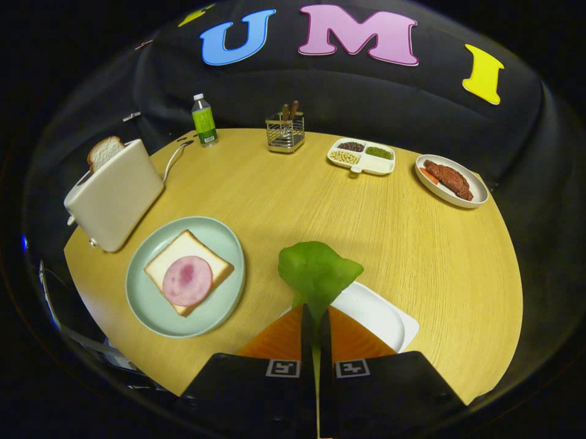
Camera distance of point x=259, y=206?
around 13.9 inches
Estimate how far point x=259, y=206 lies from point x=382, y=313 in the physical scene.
around 10.8 inches
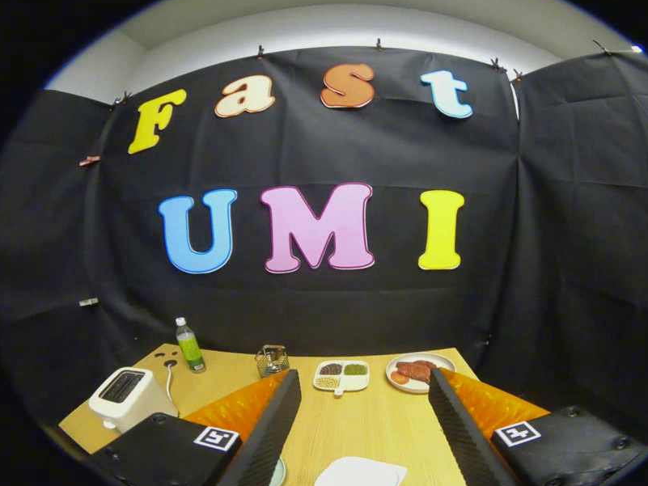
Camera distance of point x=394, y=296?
around 33.2 inches
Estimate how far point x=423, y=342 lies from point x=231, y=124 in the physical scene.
around 45.4 inches
